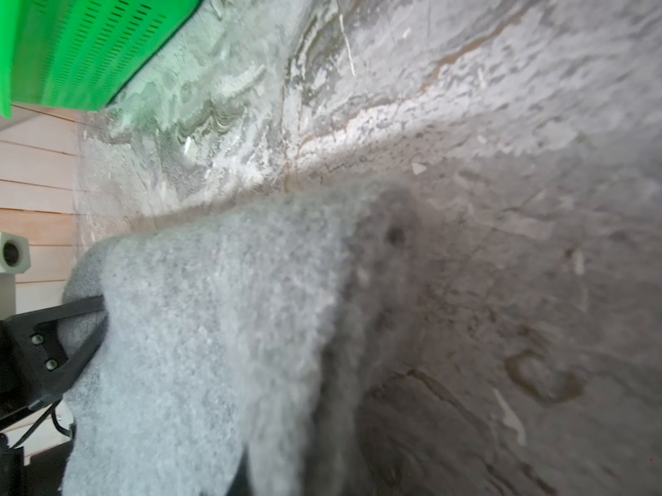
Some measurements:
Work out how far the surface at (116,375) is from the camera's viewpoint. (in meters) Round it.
The camera is 0.16 m from the surface at (116,375).
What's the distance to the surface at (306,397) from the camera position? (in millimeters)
That's 70 mm.
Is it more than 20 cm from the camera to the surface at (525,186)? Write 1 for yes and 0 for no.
0
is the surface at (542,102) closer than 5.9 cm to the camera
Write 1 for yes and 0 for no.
0
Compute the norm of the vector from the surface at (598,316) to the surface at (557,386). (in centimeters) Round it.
Straight line: 2 cm.
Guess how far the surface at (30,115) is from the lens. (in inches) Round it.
Its depth is about 18 in.
